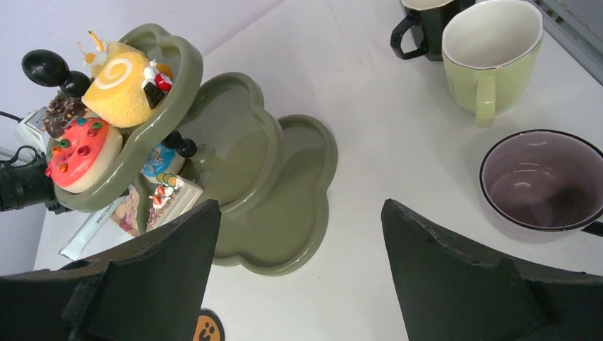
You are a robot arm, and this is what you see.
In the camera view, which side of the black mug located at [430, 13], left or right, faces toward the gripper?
left
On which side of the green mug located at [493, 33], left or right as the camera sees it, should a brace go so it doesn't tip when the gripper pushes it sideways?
right
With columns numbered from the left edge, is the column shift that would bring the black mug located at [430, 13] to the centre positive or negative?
negative
